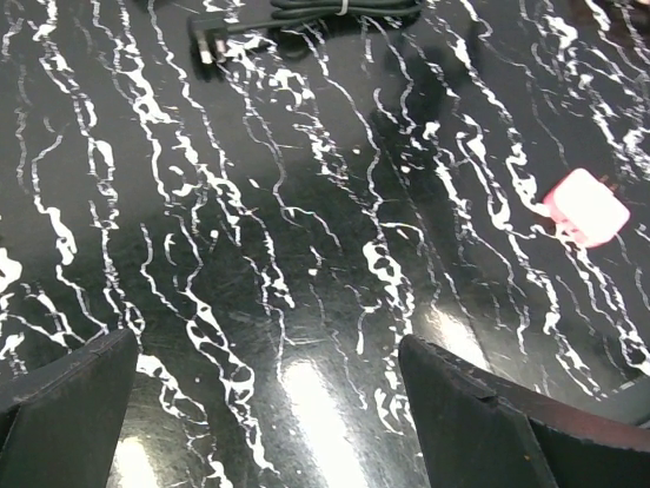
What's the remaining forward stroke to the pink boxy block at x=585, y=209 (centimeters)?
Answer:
25 centimetres
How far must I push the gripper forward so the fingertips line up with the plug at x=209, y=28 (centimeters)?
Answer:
36 centimetres
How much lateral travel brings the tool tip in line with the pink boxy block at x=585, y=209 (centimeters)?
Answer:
29 centimetres right
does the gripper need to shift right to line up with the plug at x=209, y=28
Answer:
no
